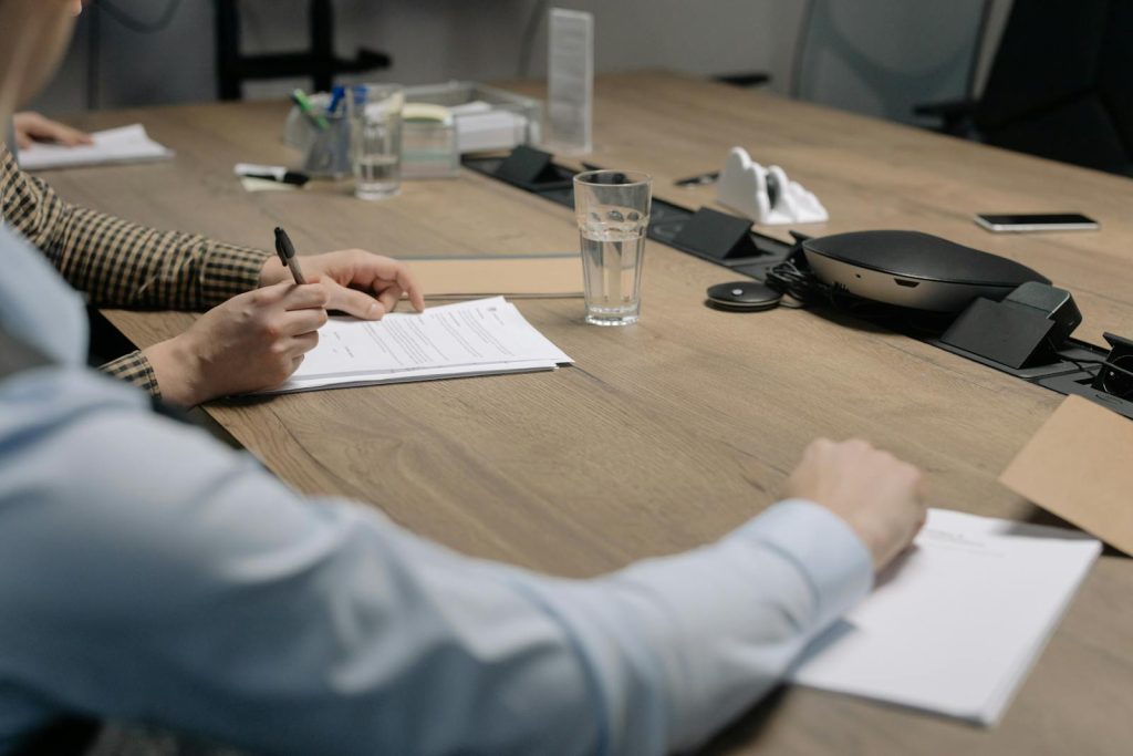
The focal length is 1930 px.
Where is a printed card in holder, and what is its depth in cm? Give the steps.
Pixel: (570, 81)
Opposite edges: (569, 153), (571, 10)
Apparent size = √((571 − 569)² + (153 − 10)²) = 143 px
Physical size ≈ 17.1 cm
Distance from the camera = focal length × physical size / apparent size = 1930 × 17.1 / 143 = 230.8 cm
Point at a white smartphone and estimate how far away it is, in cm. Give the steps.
Pixel: (1037, 223)
Opposite edges: (976, 221), (1100, 226)
Apparent size = √((1100 − 976)² + (226 − 221)²) = 124 px
Physical size ≈ 12.7 cm
Distance from the camera = focal length × physical size / apparent size = 1930 × 12.7 / 124 = 197.7 cm
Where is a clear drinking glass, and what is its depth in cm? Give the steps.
Pixel: (612, 241)
Opposite edges: (612, 324), (613, 172)
Apparent size = √((613 − 612)² + (324 − 172)²) = 152 px
Physical size ≈ 13.1 cm
Distance from the camera = focal length × physical size / apparent size = 1930 × 13.1 / 152 = 166.3 cm
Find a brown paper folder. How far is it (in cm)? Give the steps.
Pixel: (499, 277)
Opposite edges: (415, 277), (580, 277)
Apparent size = 580 − 415 = 165 px
Physical size ≈ 15.0 cm
Distance from the camera = focal length × physical size / apparent size = 1930 × 15.0 / 165 = 175.5 cm
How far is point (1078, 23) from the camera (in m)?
2.792
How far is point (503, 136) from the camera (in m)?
2.305
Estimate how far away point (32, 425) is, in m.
1.020
